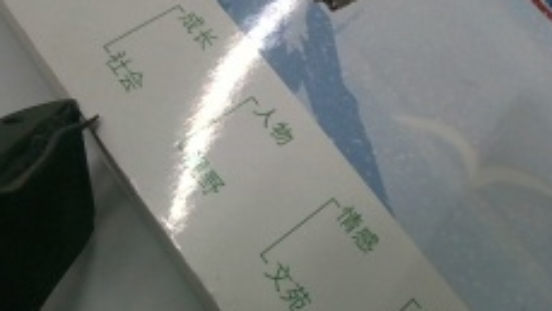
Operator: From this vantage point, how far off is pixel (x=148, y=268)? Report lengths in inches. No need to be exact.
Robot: about 4 in
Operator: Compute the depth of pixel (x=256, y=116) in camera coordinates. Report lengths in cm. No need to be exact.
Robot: about 9 cm
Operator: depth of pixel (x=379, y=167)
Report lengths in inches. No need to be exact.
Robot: about 4 in
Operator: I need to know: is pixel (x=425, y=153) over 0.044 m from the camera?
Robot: yep
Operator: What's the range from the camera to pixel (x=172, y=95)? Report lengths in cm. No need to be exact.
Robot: about 9 cm
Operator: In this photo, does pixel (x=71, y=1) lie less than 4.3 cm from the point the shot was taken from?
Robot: nope
